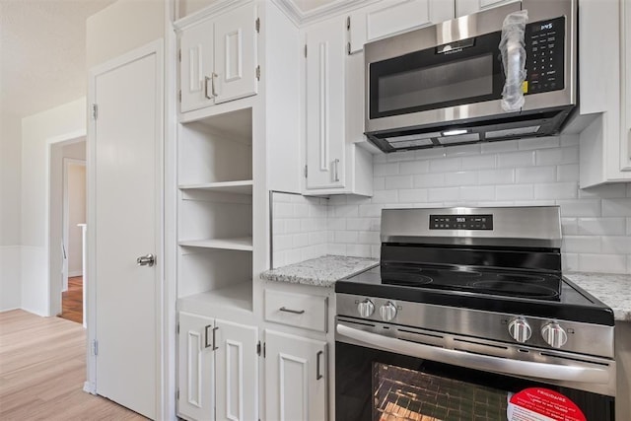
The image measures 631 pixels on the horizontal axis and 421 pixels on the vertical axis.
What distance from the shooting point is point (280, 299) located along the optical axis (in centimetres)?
142

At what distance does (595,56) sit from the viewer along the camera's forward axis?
1151mm

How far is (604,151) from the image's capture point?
3.77 ft

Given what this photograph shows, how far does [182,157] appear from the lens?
183cm

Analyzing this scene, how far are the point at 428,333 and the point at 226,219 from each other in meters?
1.51

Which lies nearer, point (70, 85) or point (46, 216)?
point (70, 85)

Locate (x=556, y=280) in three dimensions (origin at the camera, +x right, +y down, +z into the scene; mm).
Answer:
(928, 269, 1219)

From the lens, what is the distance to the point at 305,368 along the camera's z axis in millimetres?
1342

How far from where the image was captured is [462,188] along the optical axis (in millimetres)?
1639

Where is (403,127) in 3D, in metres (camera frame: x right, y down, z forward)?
(0.39, -0.37, 1.40)

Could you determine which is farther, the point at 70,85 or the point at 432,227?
the point at 70,85

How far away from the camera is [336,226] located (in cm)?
196

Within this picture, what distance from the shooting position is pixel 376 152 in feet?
5.90

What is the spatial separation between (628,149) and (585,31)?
0.46 m

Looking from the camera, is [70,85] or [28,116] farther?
[28,116]

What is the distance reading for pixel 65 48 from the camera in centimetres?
255

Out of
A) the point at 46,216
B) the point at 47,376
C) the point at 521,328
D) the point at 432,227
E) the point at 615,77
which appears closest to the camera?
the point at 521,328

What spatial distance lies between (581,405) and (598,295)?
35 centimetres

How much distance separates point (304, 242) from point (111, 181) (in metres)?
1.31

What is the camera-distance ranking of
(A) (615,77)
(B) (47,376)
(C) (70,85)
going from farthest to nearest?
(C) (70,85), (B) (47,376), (A) (615,77)

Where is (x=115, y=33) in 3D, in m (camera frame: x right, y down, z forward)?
(-1.27, -1.13, 2.02)

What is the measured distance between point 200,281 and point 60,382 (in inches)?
57.0

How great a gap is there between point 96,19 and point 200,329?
214 cm
